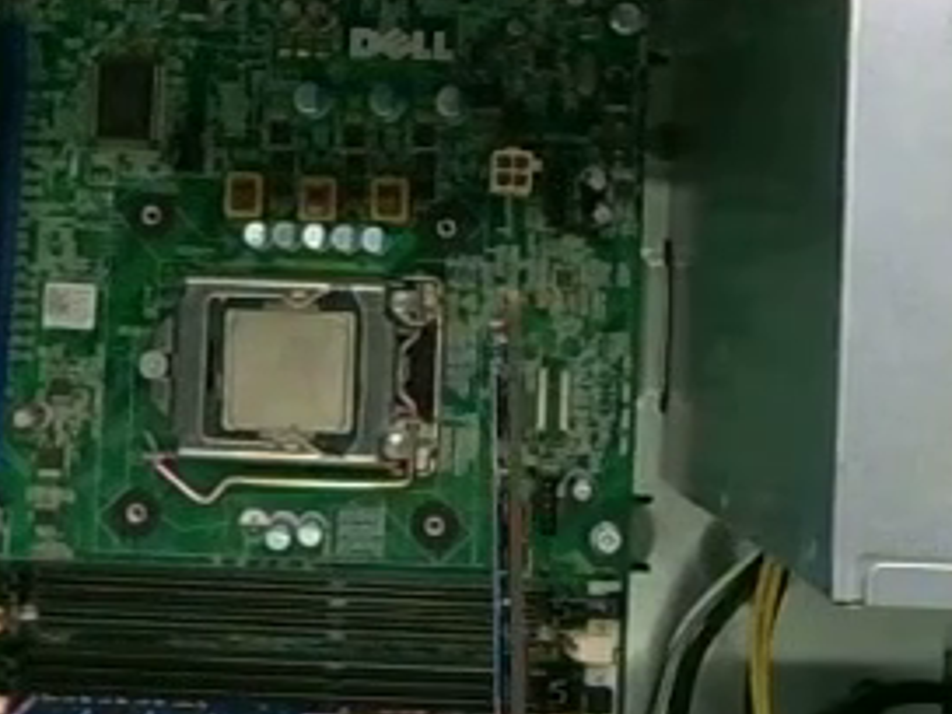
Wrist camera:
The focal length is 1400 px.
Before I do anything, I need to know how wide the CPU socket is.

45 mm.

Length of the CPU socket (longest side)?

65 mm.

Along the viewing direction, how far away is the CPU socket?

345 mm.

